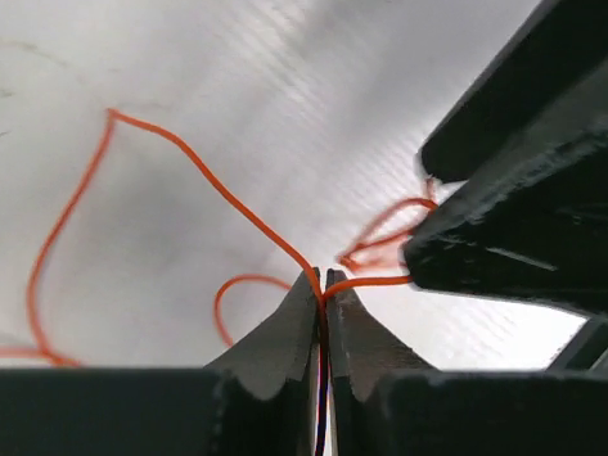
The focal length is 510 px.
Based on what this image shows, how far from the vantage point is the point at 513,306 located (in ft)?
0.678

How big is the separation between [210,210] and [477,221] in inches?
4.36

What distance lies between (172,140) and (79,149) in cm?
3.0

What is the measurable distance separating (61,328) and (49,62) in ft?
0.295

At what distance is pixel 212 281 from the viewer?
7.28 inches

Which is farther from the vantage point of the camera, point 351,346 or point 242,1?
point 242,1

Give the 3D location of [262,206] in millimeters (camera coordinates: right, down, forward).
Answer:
(-15, -8, 181)

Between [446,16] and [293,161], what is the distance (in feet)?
0.246

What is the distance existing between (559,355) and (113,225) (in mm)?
191

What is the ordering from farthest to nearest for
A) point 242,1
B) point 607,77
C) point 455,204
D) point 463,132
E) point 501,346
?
point 501,346
point 242,1
point 463,132
point 455,204
point 607,77

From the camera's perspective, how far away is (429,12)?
0.174 metres

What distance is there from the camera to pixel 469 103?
0.114 m

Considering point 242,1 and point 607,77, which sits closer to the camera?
point 607,77

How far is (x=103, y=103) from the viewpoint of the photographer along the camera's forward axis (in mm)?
166

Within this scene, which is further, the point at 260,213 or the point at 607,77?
the point at 260,213

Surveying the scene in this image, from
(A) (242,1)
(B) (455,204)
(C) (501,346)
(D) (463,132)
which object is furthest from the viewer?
(C) (501,346)

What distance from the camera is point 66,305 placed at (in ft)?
0.588

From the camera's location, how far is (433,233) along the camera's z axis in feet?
0.317

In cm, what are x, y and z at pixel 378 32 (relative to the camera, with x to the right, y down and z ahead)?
(2.6, -6.8, 17.3)

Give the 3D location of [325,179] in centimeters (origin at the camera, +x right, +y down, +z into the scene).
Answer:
(0.8, -1.8, 18.2)

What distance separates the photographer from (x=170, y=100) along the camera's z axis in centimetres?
16.9

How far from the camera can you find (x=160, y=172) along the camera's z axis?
17.4 cm

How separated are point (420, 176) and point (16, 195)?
14.0 centimetres
